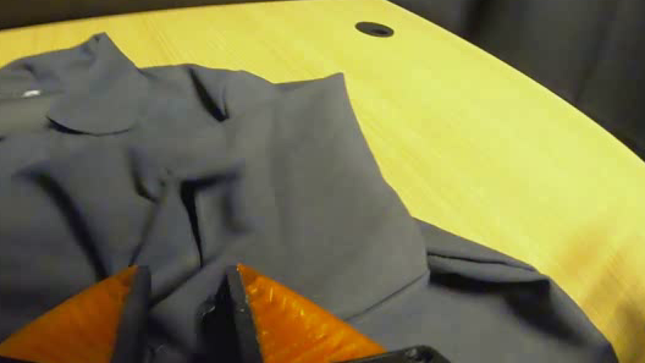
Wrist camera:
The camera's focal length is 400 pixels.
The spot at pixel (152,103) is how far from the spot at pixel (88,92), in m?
0.055 m.
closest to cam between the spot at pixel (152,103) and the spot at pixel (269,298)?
The spot at pixel (269,298).
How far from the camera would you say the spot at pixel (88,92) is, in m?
0.254 m.
